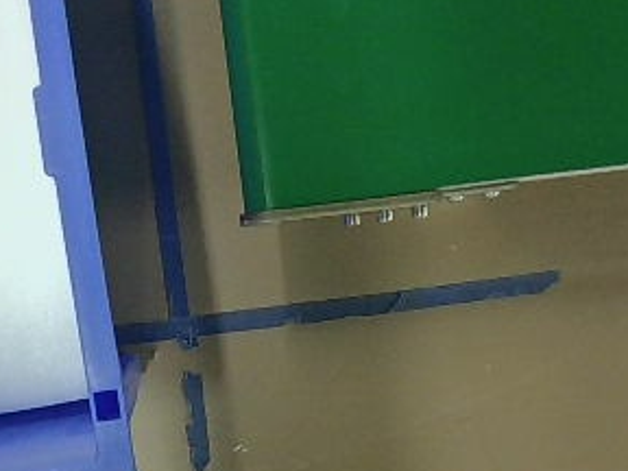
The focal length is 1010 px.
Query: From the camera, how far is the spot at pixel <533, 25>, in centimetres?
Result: 42.6 cm.
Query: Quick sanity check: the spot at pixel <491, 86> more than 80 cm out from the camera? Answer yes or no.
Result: No.
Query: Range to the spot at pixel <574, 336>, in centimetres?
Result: 49.1 cm.
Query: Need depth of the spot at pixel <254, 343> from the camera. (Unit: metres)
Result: 0.473 m.
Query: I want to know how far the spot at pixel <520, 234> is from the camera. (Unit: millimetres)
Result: 489 mm.
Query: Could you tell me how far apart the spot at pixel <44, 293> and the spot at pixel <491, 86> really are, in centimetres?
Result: 20.7 cm.
